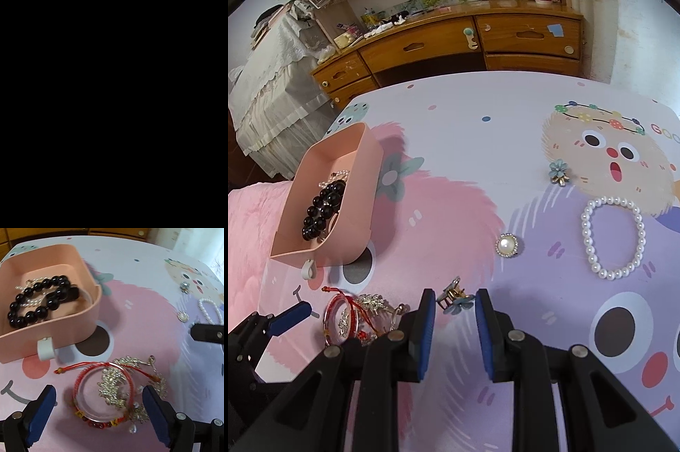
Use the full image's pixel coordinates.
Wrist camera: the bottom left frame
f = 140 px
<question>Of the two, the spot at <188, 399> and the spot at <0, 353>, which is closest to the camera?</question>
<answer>The nearer one is the spot at <0, 353>.</answer>
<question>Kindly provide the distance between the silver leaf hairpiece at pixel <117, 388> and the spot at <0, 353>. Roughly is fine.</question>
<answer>Around 13 cm.</answer>
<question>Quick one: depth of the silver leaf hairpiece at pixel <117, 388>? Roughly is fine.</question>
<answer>I'd say 14 cm.</answer>
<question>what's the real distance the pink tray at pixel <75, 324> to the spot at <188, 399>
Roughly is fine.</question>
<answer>Roughly 16 cm in a straight line.</answer>
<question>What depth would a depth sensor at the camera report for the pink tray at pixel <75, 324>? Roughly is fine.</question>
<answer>The camera is 13 cm from the pink tray at pixel <75, 324>.</answer>
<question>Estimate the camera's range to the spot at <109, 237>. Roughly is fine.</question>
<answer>Depth: 33 cm.</answer>
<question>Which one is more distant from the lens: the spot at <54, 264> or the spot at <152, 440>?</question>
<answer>Probably the spot at <54, 264>.</answer>
